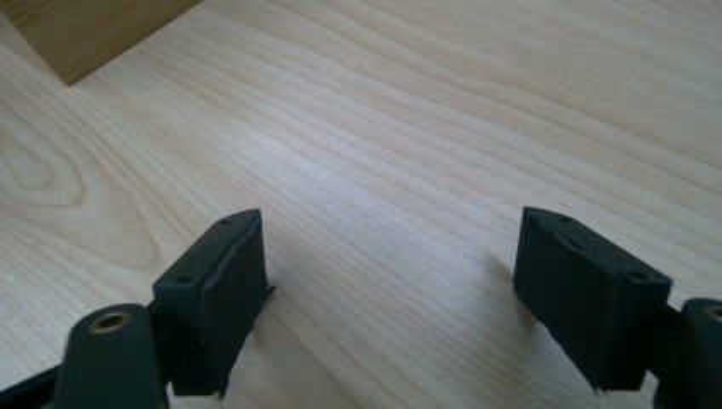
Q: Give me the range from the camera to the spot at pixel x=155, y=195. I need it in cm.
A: 11.8 centimetres.
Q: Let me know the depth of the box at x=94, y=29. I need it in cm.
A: It's about 13.9 centimetres away.
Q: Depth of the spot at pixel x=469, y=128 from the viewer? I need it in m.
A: 0.132 metres.
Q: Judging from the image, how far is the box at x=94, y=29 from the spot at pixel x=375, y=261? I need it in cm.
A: I get 13.8 centimetres.
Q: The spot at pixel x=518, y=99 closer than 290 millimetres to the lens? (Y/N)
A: Y.
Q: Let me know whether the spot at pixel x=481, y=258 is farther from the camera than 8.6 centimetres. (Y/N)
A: Y.
